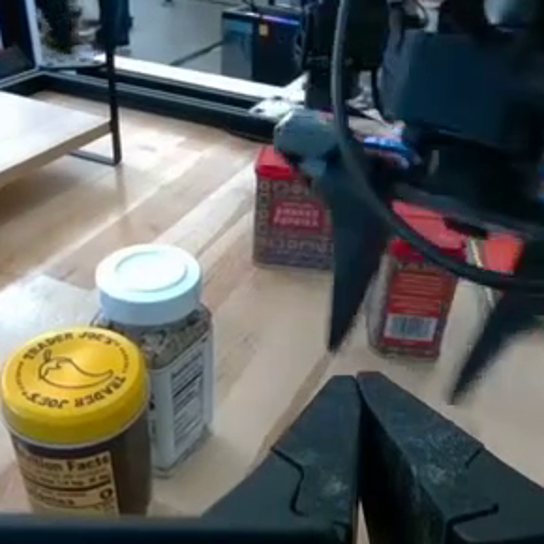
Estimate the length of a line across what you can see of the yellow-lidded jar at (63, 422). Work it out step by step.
Physical size ≈ 4.4 cm
Edges: (7, 425), (144, 418)
Size in pixels = √((144 - 7)² + (425 - 418)²) = 137 px
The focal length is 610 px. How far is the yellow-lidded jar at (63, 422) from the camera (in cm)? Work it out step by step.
Distance from the camera = focal length · physical size / size in pixels = 610 · 4.4 / 137 = 19.6 cm
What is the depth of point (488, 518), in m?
0.06
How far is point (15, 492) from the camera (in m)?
0.29
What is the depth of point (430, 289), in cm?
36.2
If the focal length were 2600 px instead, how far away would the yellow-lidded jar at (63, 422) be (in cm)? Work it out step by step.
Distance from the camera = focal length · physical size / size in pixels = 2600 · 4.4 / 137 = 83.5 cm
